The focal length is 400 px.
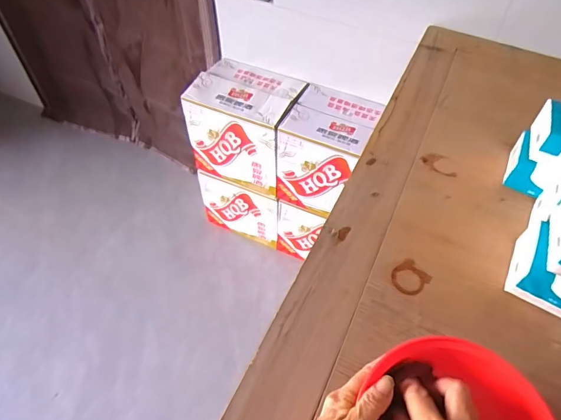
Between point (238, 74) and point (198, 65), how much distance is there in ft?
0.81

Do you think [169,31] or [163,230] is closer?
[169,31]

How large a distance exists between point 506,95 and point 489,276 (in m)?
0.41

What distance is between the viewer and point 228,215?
1500mm

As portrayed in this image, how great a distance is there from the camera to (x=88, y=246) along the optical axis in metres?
1.60

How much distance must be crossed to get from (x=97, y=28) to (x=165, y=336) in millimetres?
1141

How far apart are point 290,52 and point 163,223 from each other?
823 mm

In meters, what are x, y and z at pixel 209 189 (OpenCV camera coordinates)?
(-0.252, -0.075, 1.443)

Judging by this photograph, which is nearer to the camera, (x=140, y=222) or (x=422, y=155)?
(x=422, y=155)

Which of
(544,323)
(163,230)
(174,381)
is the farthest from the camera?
(163,230)

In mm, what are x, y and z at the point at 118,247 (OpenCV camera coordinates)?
(-620, 143, 1578)

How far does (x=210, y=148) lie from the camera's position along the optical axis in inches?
49.89

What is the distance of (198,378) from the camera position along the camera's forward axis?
4.211ft

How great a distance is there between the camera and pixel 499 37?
2.773ft

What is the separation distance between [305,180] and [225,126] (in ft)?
0.92

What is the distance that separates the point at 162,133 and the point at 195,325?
84.9cm

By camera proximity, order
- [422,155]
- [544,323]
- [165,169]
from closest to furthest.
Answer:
[544,323]
[422,155]
[165,169]

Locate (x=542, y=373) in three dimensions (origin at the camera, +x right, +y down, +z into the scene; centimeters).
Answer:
(28.8, 18.0, 43.6)

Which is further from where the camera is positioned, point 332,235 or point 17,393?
point 17,393

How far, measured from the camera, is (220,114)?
111.5cm

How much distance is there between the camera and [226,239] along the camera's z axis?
1.54m

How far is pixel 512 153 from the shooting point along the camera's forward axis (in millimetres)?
629

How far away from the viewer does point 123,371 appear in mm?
1256
